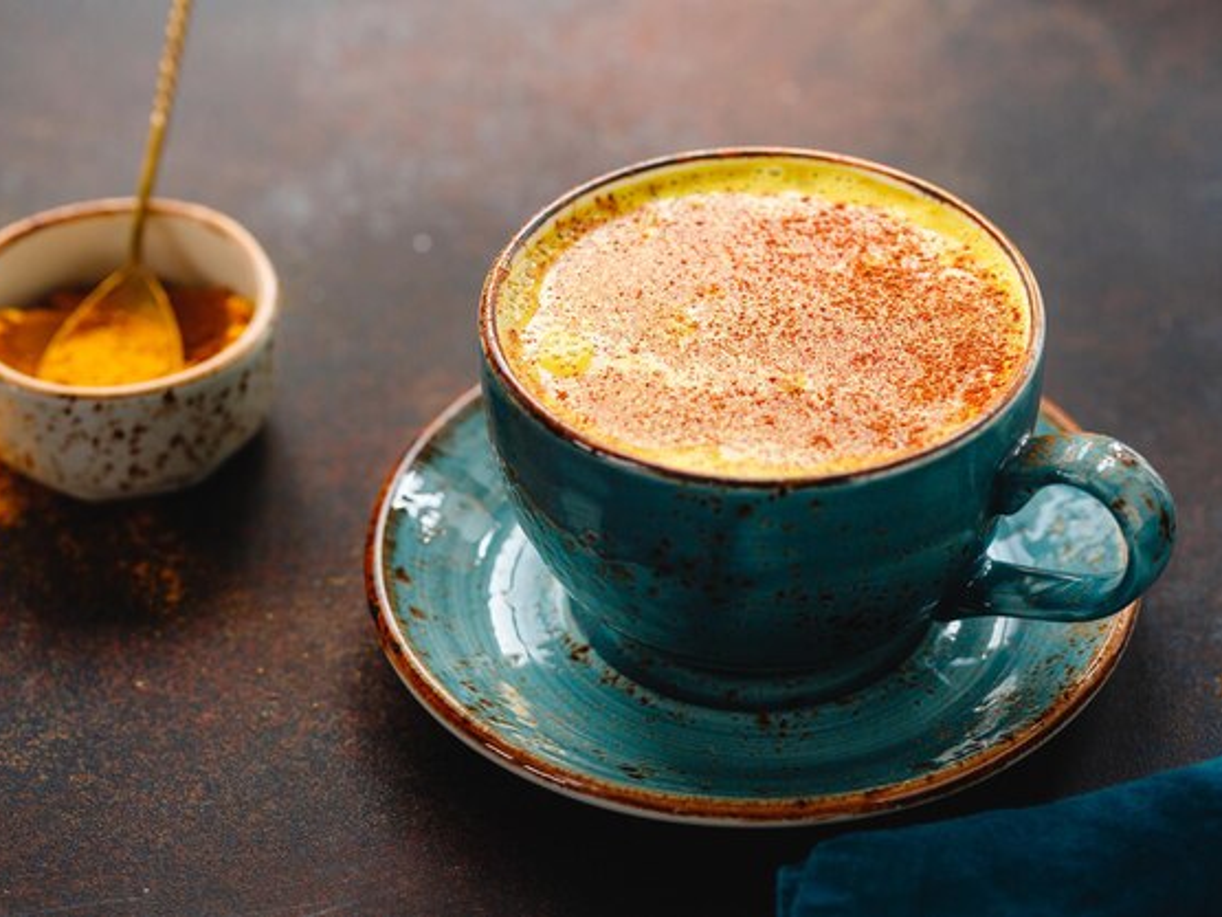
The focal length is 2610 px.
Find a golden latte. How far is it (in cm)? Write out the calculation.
Pixel: (765, 319)
Edge pixels: (493, 306), (1029, 324)
Span in pixels = √((1029 - 493)² + (324 - 306)²) = 536 px
Physical span ≈ 10.1 cm
Depth = focal length × physical span / span in pixels = 2610 × 10.1 / 536 = 49.2 cm
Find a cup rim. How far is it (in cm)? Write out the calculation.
Pixel: (721, 480)
Edge pixels: (480, 317), (1042, 322)
Span in pixels = √((1042 - 480)² + (322 - 317)²) = 562 px
Physical span ≈ 10.4 cm
Depth = focal length × physical span / span in pixels = 2610 × 10.4 / 562 = 48.3 cm
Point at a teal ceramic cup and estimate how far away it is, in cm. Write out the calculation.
Pixel: (803, 539)
Edge pixels: (519, 520), (1172, 539)
Span in pixels = √((1172 - 519)² + (539 - 520)²) = 653 px
Physical span ≈ 11.7 cm
Depth = focal length × physical span / span in pixels = 2610 × 11.7 / 653 = 46.8 cm
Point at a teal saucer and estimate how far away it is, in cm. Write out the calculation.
Pixel: (675, 746)
Edge pixels: (379, 621), (1071, 713)
Span in pixels = √((1071 - 379)² + (713 - 621)²) = 698 px
Physical span ≈ 13.2 cm
Depth = focal length × physical span / span in pixels = 2610 × 13.2 / 698 = 49.4 cm
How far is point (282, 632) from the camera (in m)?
0.534
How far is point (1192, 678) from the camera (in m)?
0.517
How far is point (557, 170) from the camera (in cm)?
68.2
